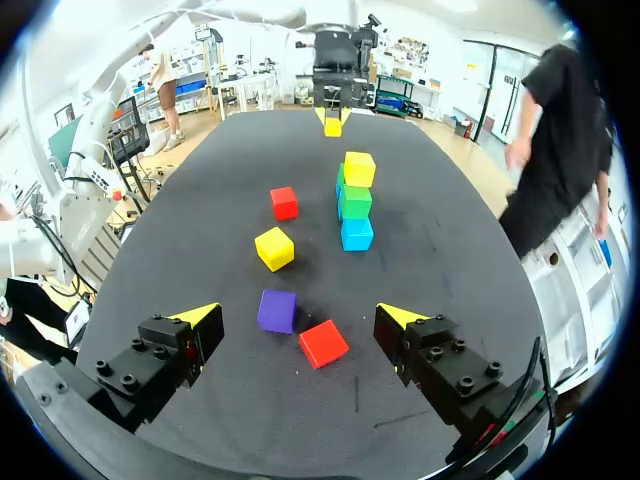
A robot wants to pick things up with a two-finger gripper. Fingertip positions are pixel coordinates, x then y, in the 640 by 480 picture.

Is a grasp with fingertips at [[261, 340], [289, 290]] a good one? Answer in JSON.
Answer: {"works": true}

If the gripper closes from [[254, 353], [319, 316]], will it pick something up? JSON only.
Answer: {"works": false, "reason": "slips"}

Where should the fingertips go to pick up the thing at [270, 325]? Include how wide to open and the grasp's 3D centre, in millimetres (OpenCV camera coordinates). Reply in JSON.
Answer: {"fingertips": [[252, 312], [306, 319]], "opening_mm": 52, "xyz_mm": [-25, 79, 187]}

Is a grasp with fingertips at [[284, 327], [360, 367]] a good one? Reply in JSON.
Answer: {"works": false, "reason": "blocked"}

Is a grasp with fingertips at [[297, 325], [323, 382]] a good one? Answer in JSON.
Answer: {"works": false, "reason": "blocked"}

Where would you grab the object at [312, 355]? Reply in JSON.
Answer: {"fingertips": [[294, 361], [347, 334]]}

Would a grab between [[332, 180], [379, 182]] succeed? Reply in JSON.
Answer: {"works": true}

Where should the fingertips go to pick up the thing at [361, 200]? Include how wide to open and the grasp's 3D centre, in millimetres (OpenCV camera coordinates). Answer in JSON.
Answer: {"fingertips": [[336, 171], [382, 215]], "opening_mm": 90, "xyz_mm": [58, -47, 233]}

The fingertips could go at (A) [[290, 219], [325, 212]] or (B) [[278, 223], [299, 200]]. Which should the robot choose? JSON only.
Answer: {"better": "B", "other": "finger_hits_object"}

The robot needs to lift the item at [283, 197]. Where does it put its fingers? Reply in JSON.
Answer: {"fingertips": [[265, 211], [301, 204]]}

